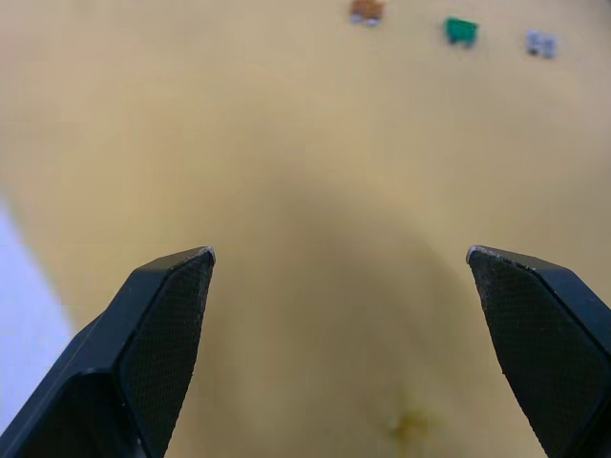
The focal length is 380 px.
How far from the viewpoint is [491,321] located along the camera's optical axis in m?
0.09

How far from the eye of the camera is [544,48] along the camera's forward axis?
0.23m

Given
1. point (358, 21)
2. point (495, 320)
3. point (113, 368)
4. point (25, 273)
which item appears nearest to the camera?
point (113, 368)

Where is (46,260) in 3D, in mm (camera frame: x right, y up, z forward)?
(-88, -13, 128)

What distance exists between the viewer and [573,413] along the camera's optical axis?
2.45 inches

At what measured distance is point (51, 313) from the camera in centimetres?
11.9

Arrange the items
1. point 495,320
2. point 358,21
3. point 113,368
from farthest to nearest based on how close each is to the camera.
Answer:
1. point 358,21
2. point 495,320
3. point 113,368

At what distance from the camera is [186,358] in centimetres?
8.5

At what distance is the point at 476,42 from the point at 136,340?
255 mm

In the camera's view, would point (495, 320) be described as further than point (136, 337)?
Yes

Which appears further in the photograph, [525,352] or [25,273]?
[25,273]

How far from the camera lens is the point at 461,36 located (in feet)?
0.75

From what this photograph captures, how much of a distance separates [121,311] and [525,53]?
271mm

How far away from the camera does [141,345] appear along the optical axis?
2.46 inches

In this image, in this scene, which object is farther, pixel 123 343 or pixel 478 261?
pixel 478 261

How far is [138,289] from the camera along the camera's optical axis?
69mm

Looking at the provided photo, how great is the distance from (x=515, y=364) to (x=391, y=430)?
0.03m

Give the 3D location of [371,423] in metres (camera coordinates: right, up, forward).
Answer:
(0.018, -0.048, 0.088)

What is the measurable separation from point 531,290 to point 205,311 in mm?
76

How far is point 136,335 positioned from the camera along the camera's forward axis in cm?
6.1

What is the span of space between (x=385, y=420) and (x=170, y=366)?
0.173 feet

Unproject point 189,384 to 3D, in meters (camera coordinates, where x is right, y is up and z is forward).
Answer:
(-0.025, -0.036, 0.084)
